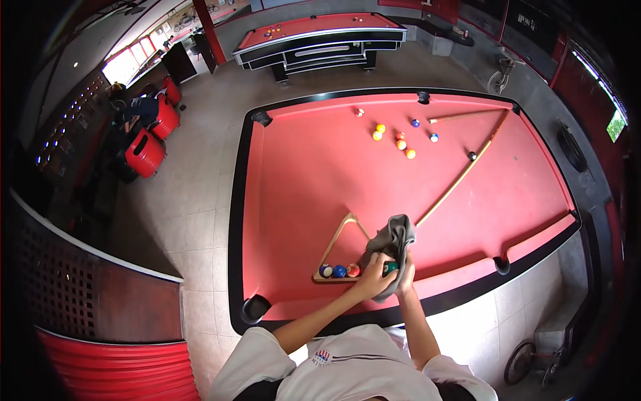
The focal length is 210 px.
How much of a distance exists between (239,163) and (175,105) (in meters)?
2.963

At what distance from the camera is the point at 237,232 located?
0.769 m

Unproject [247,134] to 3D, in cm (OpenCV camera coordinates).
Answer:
(-40.9, -36.8, 100.5)

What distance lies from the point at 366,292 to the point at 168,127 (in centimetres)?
336.8

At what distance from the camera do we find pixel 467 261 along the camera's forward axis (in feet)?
2.066

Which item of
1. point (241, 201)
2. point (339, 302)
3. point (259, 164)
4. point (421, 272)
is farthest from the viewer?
point (259, 164)

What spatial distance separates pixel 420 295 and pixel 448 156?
65.1cm

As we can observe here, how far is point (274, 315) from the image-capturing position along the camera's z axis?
2.031ft

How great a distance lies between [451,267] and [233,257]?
2.735ft

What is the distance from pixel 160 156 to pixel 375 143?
2.829m

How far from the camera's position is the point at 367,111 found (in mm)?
1010

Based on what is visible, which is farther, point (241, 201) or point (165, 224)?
point (165, 224)

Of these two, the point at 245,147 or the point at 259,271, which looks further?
the point at 245,147

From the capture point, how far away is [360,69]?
7.390 ft

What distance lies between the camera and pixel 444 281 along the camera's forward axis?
594 millimetres

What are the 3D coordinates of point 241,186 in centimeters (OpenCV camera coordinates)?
(-36.2, -7.2, 85.7)

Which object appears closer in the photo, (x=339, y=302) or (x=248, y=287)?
(x=339, y=302)

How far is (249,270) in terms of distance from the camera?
0.707 meters

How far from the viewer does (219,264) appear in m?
1.507

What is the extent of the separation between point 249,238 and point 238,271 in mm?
137

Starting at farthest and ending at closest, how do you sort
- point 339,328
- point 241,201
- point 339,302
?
point 241,201 → point 339,328 → point 339,302

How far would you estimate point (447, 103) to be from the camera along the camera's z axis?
3.114 feet

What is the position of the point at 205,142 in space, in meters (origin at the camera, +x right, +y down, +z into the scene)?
(-1.487, -0.768, 2.191)
